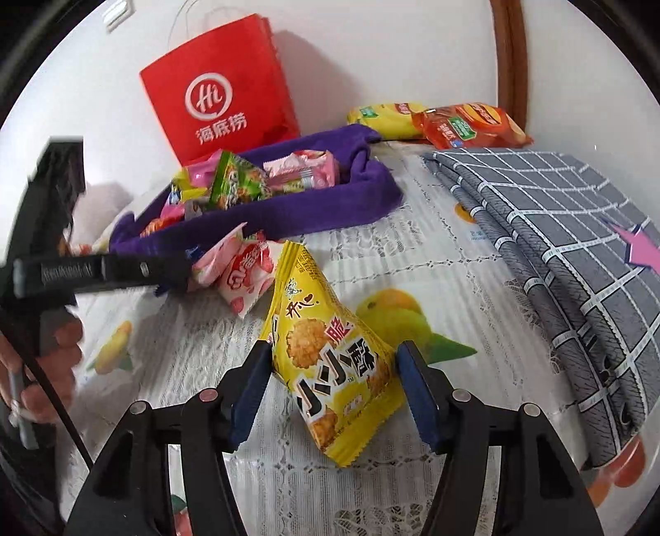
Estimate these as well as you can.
Say the depth of the spot at (x=297, y=338). [inches]

approximately 3.7 inches

does the yellow triangular snack packet at (x=330, y=355) sit closer to the lens than the spot at (x=345, y=296) does

yes

Please tell me whether the red paper bag at (x=223, y=87) or the spot at (x=249, y=406) is farther from the camera.

the red paper bag at (x=223, y=87)

Which is farther out, the spot at (x=135, y=294) or the spot at (x=424, y=168)?

the spot at (x=424, y=168)

How far from the camera would you say the spot at (x=541, y=304) is in inches?

approximately 4.7 inches

Give an estimate of the distance between the yellow triangular snack packet at (x=330, y=355) and the red paper bag at (x=223, y=87). [inches]

approximately 16.6 inches

Could you estimate how far the spot at (x=214, y=157) is from the camera in inches?

approximately 11.8 inches

